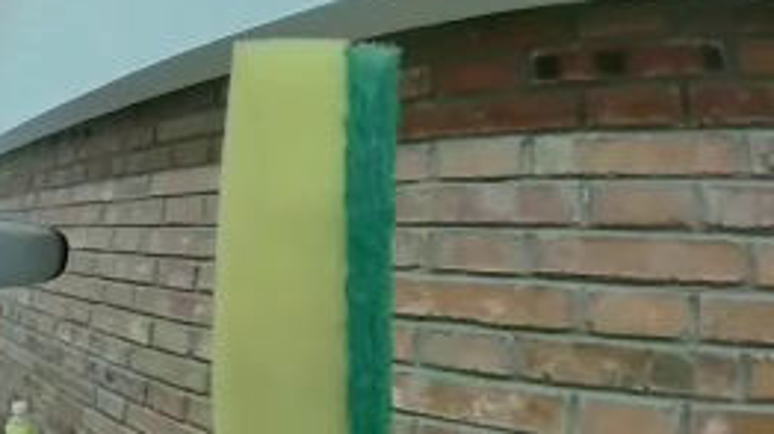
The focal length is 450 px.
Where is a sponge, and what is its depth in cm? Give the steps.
Position in the image: (308, 172)
Edges: (216, 396), (388, 397)
Span in pixels = sqrt((388 - 216)^2 + (397 - 396)^2) = 172 px
True span: about 3.7 cm
Distance from the camera = focal length * true span / span in pixels = 450 * 3.7 / 172 = 9.7 cm
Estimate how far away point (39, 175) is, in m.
1.217
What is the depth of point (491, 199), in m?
0.514
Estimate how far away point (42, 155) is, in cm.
121.8
